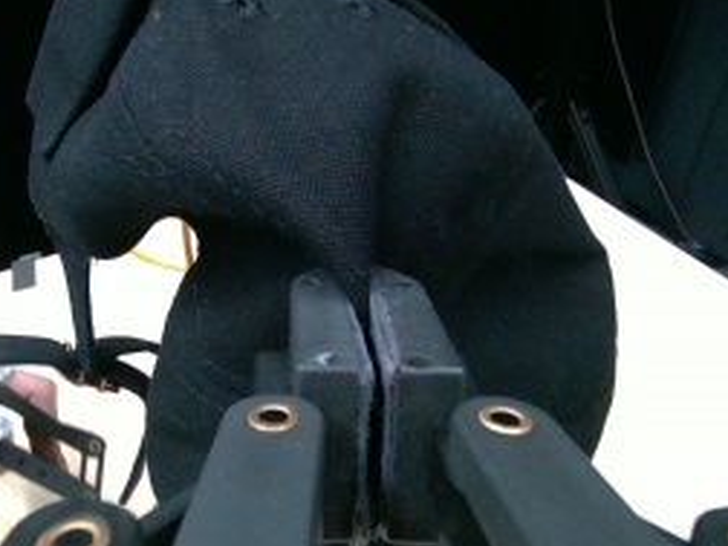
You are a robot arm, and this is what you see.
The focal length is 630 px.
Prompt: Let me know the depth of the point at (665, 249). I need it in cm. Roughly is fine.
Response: The point at (665, 249) appears at a camera distance of 56 cm.

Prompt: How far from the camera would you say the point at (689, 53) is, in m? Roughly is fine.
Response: The point at (689, 53) lies at roughly 1.36 m from the camera.

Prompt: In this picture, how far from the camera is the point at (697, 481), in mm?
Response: The point at (697, 481) sits 398 mm from the camera.

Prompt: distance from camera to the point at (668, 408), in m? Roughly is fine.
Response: The distance between the lens and the point at (668, 408) is 0.44 m.

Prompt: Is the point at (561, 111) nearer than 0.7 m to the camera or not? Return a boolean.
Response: False

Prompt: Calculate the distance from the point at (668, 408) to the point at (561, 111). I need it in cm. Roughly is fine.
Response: Between the point at (668, 408) and the point at (561, 111), the distance is 121 cm.

